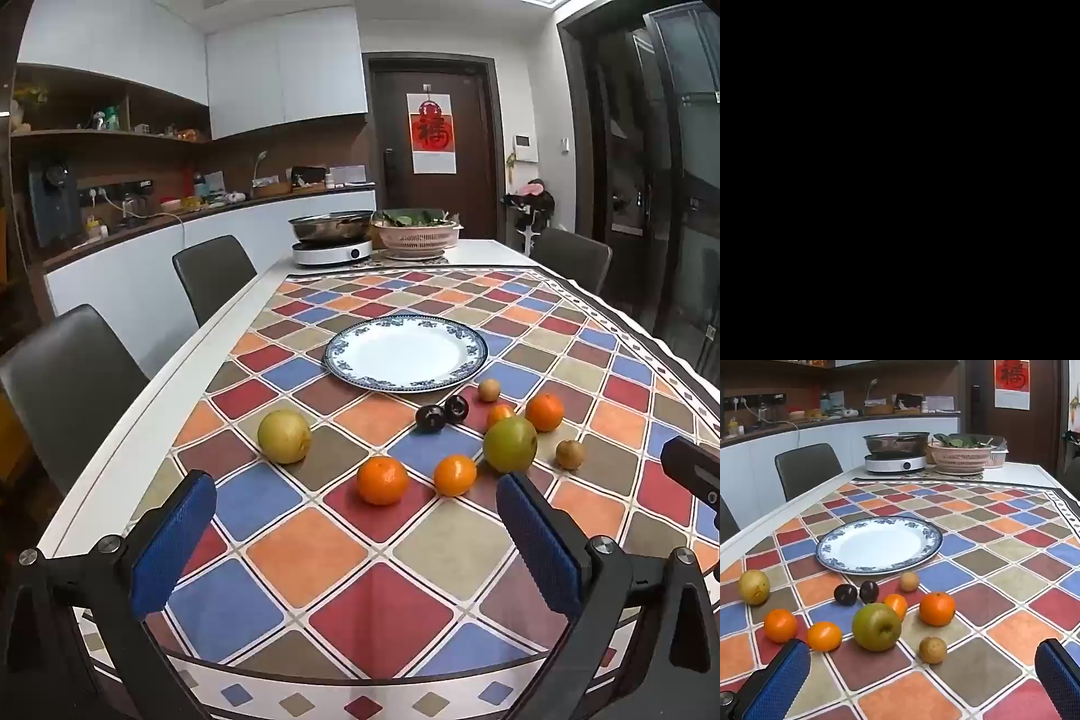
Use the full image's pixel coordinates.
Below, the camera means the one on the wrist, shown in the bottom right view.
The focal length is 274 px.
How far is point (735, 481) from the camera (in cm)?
100.8
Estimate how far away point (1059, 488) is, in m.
0.84
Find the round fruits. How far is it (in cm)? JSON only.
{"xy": [877, 626], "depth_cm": 24.9}
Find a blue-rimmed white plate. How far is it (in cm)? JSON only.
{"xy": [879, 544], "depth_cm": 47.3}
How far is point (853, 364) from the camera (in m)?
1.78
